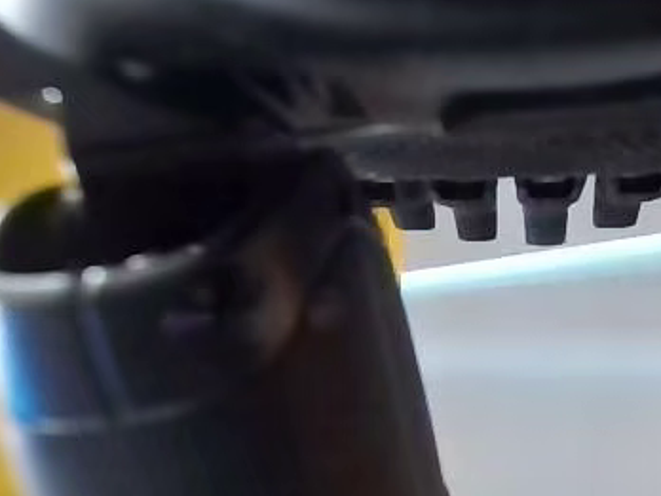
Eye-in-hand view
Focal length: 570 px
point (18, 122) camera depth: 6.8 inches
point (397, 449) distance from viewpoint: 2.3 inches
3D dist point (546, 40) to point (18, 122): 6.3 inches
